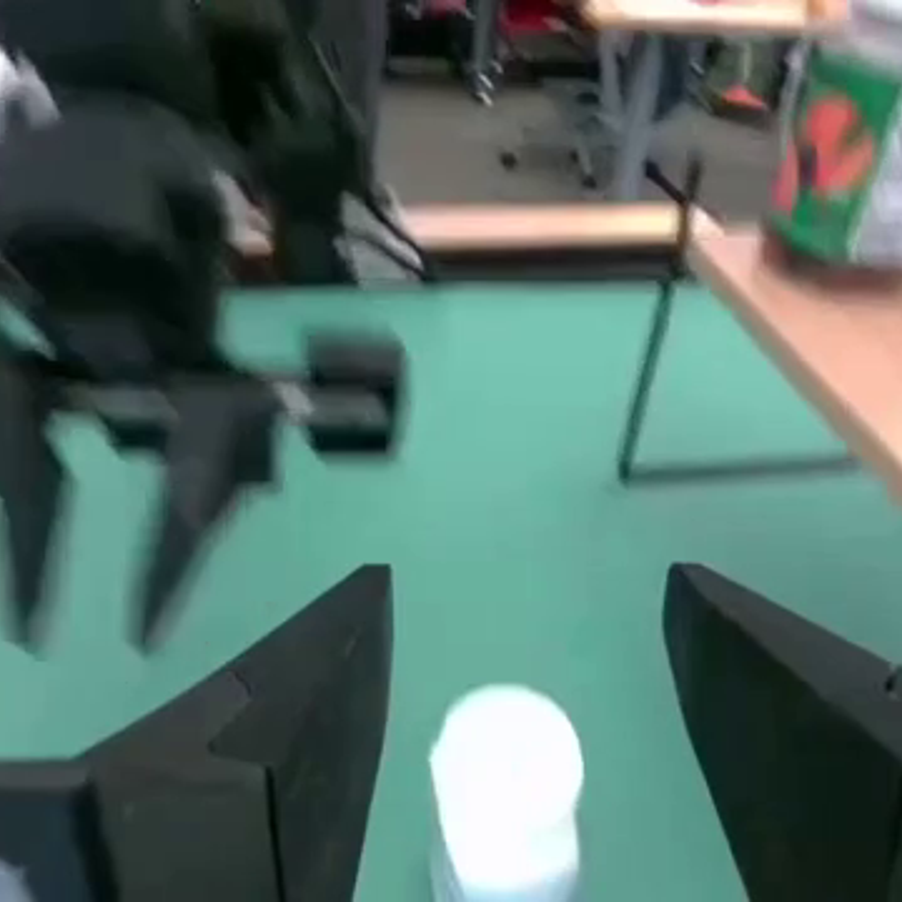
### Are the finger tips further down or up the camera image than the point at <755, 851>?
up

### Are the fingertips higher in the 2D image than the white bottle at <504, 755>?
yes

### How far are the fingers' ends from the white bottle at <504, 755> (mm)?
129 millimeters

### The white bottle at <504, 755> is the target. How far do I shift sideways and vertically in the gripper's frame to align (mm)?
4 millimeters right; 99 millimeters down

